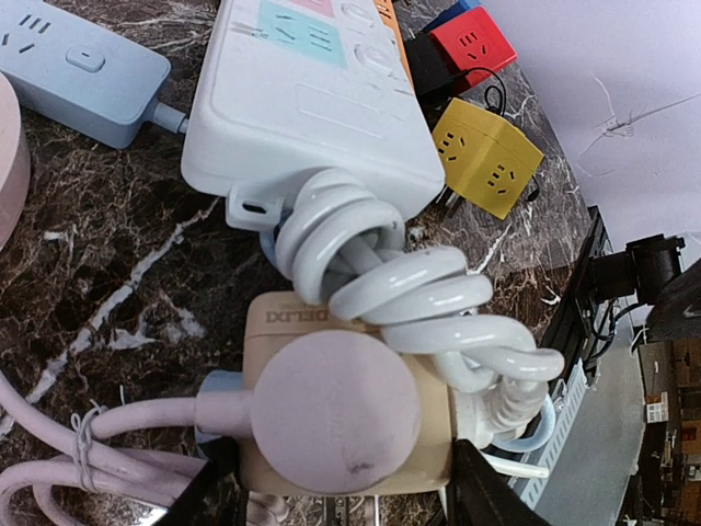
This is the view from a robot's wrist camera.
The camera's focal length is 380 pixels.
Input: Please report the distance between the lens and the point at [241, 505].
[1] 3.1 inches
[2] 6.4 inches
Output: 1
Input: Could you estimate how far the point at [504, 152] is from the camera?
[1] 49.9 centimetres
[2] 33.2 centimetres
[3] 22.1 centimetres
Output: 3
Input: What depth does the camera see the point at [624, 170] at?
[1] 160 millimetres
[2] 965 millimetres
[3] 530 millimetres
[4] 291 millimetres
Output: 3
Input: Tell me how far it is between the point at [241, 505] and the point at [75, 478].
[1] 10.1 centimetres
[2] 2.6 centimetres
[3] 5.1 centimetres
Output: 3
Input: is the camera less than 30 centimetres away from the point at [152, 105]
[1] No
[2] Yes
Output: 2
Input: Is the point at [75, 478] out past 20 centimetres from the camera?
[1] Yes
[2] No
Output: 2
